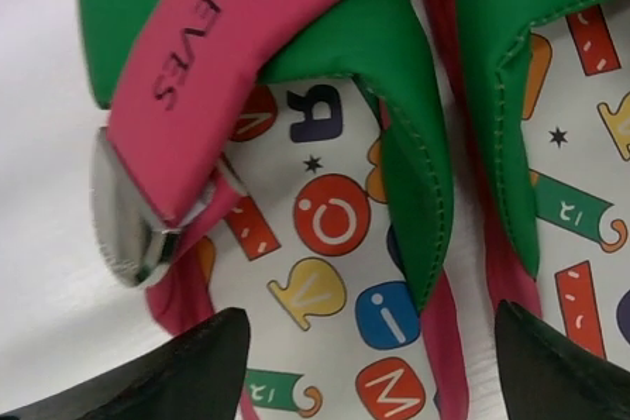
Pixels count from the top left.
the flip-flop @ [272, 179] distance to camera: 179 millimeters
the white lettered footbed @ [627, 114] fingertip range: 102 millimeters
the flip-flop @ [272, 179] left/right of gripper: left
